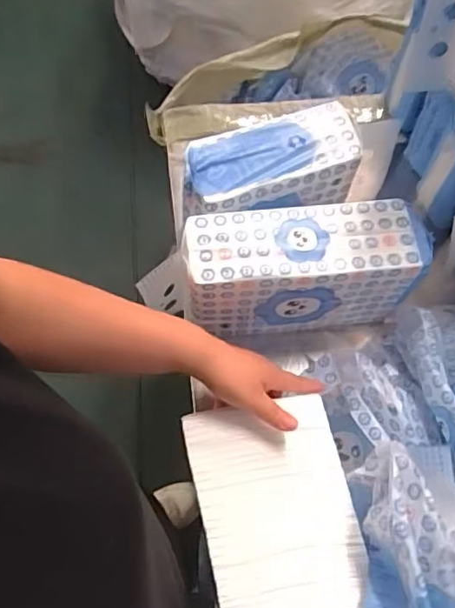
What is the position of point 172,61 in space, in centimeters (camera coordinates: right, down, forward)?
(-15.1, -68.2, 160.2)

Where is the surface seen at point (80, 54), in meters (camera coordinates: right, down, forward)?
(-0.459, -0.781, 1.801)

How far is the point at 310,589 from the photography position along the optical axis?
51.2 cm

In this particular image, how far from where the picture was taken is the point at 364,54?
3.460 ft

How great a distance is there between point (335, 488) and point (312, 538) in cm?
5.6

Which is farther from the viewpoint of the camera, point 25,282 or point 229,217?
point 229,217

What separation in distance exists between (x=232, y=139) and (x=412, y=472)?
40.7cm

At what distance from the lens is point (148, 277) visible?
56.8 cm

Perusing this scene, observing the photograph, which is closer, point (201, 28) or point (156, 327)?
point (156, 327)

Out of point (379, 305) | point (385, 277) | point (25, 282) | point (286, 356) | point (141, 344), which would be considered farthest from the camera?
point (286, 356)

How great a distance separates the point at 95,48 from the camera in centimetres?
178.1

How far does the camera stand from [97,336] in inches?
20.00

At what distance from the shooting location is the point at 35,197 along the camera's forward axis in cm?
203.6

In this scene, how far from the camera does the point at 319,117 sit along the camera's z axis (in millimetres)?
654

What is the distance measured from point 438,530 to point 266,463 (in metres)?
0.178

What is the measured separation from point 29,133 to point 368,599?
1864mm

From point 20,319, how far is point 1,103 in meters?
1.677

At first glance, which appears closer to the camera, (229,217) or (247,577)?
(247,577)

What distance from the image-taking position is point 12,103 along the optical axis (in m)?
1.900

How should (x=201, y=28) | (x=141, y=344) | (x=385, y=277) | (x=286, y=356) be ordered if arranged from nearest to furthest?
(x=141, y=344) < (x=385, y=277) < (x=286, y=356) < (x=201, y=28)

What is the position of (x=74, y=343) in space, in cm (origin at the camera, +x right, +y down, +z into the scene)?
(-13.7, 3.7, 50.1)

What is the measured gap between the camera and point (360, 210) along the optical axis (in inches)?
23.89

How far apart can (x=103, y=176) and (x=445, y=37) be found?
1532 millimetres
